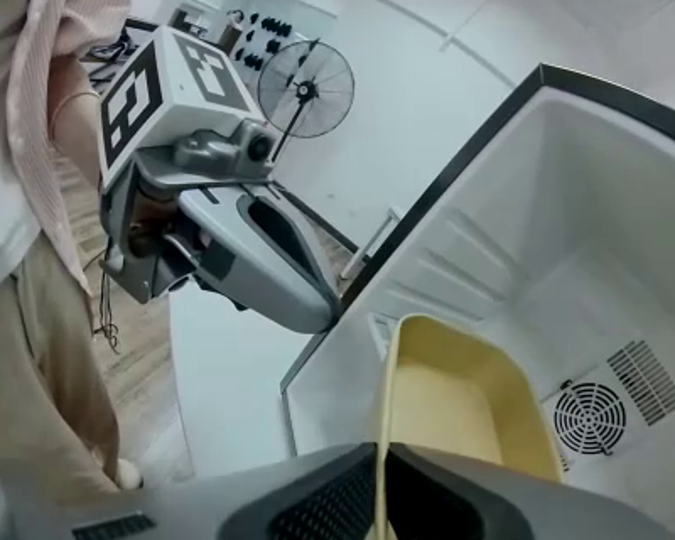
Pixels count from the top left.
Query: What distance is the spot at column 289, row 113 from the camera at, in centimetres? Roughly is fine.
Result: It's about 260 cm away.
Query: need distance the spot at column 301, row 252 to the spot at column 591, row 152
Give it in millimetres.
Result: They're about 222 mm apart.
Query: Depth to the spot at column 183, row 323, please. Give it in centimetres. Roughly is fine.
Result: That's 39 cm.
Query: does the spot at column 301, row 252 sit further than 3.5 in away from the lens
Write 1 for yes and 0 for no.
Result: 1
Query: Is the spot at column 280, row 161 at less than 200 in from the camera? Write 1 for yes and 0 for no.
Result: 1
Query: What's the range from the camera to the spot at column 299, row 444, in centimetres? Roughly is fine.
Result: I'd say 28 cm.
